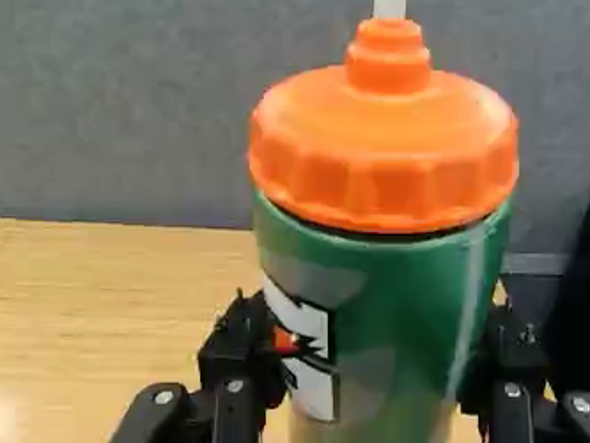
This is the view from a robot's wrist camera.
Pixel (309, 295) has a depth from the camera of 10.1 cm.
Out of pixel (310, 220) and pixel (153, 339), the one further from the camera is pixel (153, 339).
Pixel (440, 89) has a depth from the camera of 9.7 cm.
The vector from pixel (440, 89) to pixel (309, 295) has a length of 5.8 cm.
The distance between the lens and pixel (71, 310) is 54.0 cm.
Seen from the camera, pixel (419, 158) lies at a depth of 8.1 cm.
The estimated depth of pixel (247, 16) from the camera is 56.1 cm.
